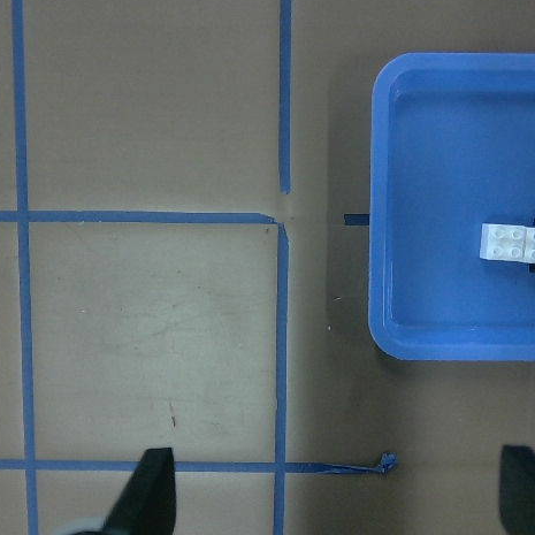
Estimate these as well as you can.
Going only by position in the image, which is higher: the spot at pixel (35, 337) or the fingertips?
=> the spot at pixel (35, 337)
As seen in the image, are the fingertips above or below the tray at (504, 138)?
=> below
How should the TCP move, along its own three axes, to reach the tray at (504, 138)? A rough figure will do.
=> right 17 cm, then up 13 cm, then forward 35 cm
